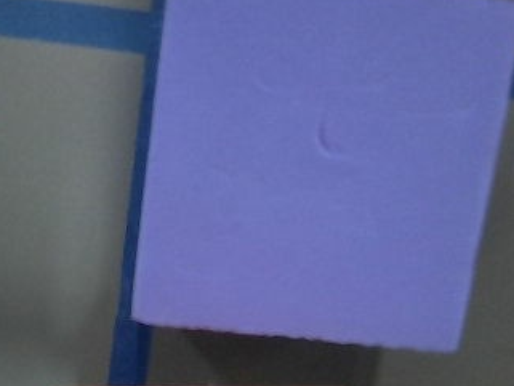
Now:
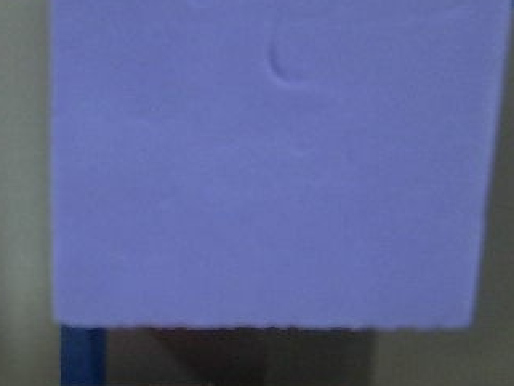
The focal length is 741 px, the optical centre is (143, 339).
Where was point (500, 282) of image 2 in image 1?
[485, 322]
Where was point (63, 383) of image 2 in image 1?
[111, 374]
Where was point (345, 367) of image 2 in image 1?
[349, 381]
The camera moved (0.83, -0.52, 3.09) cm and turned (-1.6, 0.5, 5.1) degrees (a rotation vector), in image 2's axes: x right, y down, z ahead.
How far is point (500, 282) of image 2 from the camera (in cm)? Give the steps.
In image 1: (485, 322)
Lens distortion: small
Without the rotation = (485, 322) rotated by (1.6, -0.5, -5.1) degrees = (474, 271)
Disparity in x = 474 − 500 = -26 px
Pixels from centre = 474 − 143 = 331 px
Depth = (focal length × move right − pixels from centre × move ahead) / disparity = (741 × 0.83 − 331 × 3.09) / (-26) = (615.03 − 1022.79) / (-26) = -407.76 / (-26) = 15.7 cm
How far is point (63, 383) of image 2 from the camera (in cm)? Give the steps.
In image 1: (111, 374)
Lens distortion: small
Without the rotation = (111, 374) rotated by (1.6, -0.5, -5.1) degrees = (107, 356)
Disparity in x = 107 − 63 = 44 px
Pixels from centre = 107 − 143 = -36 px
Depth = (focal length × move right − pixels from centre × move ahead) / disparity = (741 × 0.83 − (-36) × 3.09) / 44 = (615.03 − (-111.24)) / 44 = 726.27 / 44 = 16.5 cm
